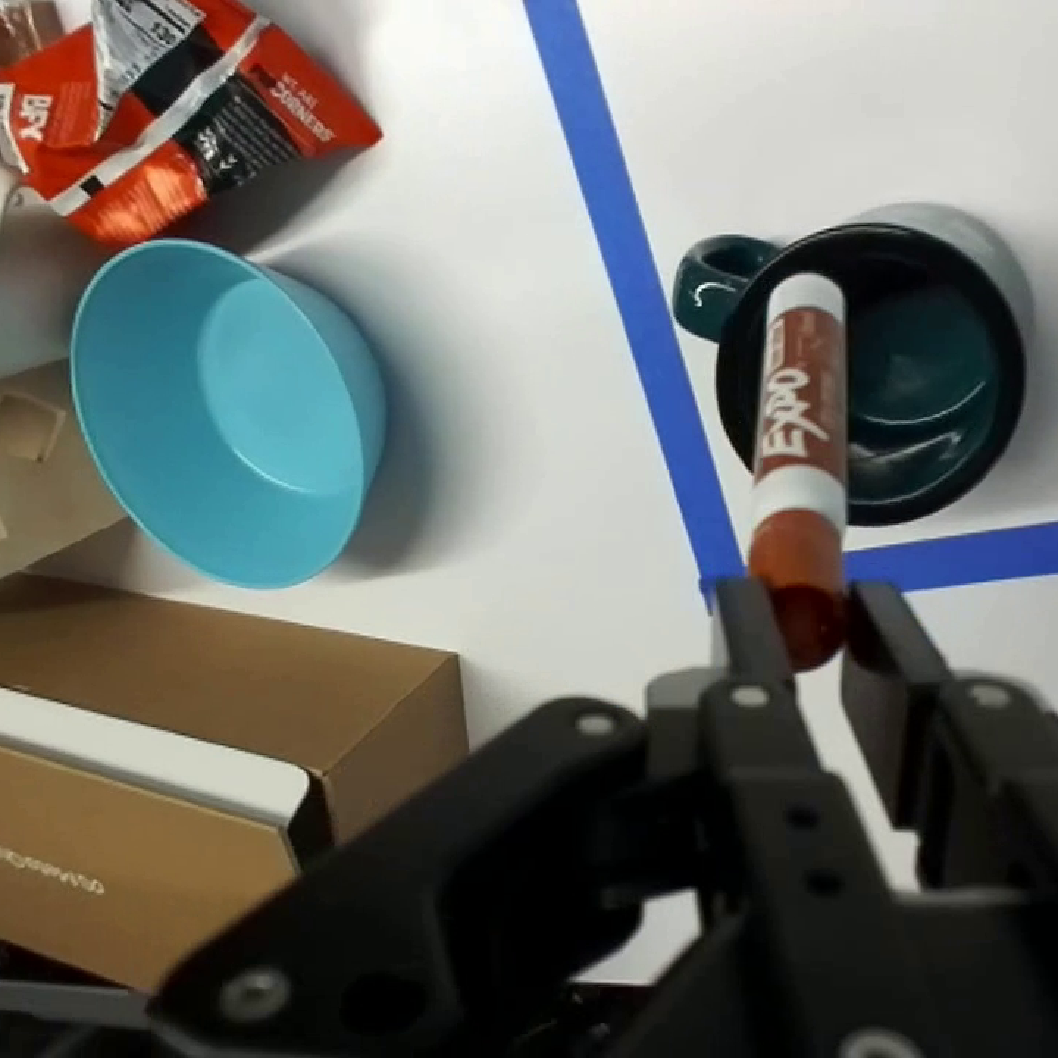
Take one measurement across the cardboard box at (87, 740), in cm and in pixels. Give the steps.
Real size ≈ 22.5 cm
Edges: (47, 956), (115, 593)
Apparent size = √((115 - 47)² + (956 - 593)²) = 369 px
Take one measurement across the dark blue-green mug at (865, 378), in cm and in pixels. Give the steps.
Real size ≈ 10.3 cm
Edges: (838, 226), (891, 523)
Apparent size = √((891 - 838)² + (523 - 226)²) = 302 px
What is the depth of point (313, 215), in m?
0.526
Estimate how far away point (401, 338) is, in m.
0.536
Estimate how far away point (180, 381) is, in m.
0.586
